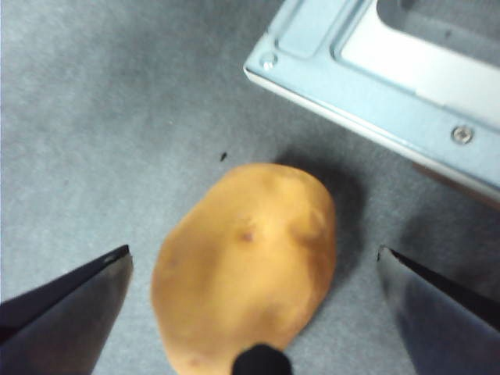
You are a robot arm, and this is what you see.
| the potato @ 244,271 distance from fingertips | 0.02 meters |
